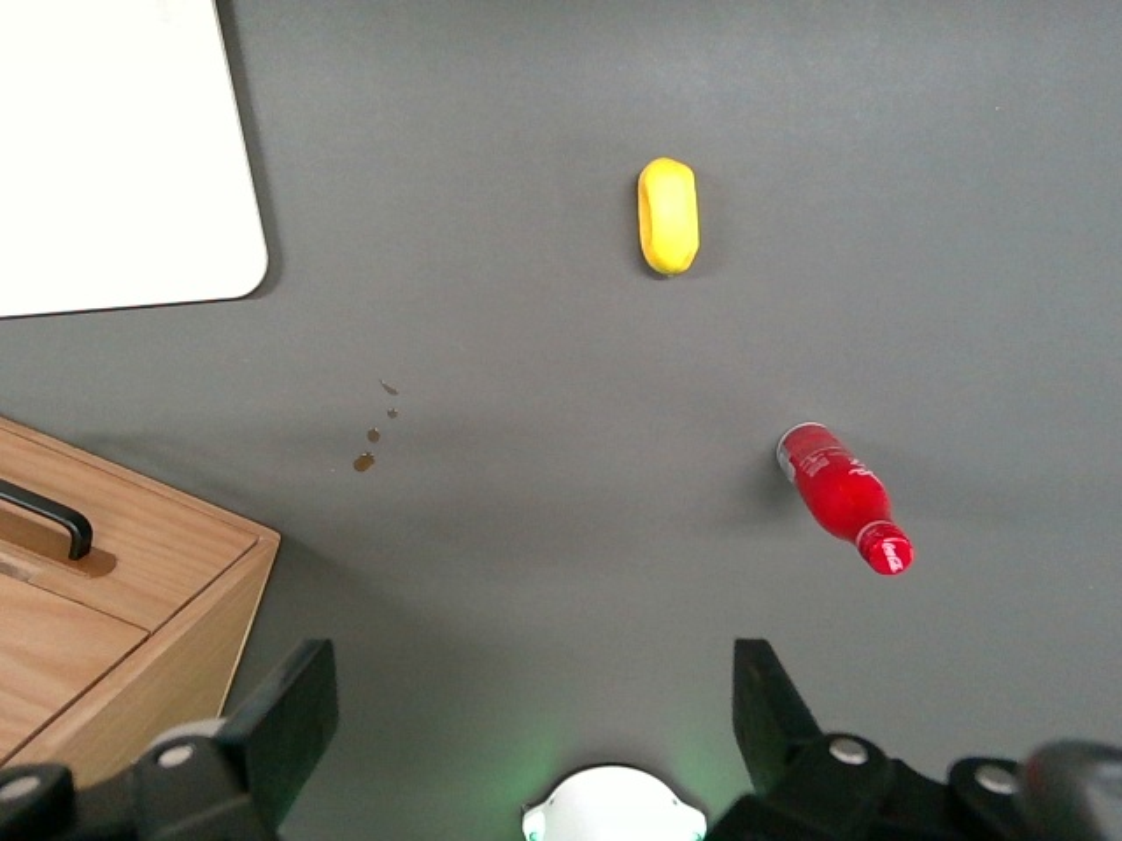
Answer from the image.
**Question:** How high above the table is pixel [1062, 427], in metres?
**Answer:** 0.000 meters

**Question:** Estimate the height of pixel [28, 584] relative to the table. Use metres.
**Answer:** 0.168 meters

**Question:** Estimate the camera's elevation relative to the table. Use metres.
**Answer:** 0.552 meters

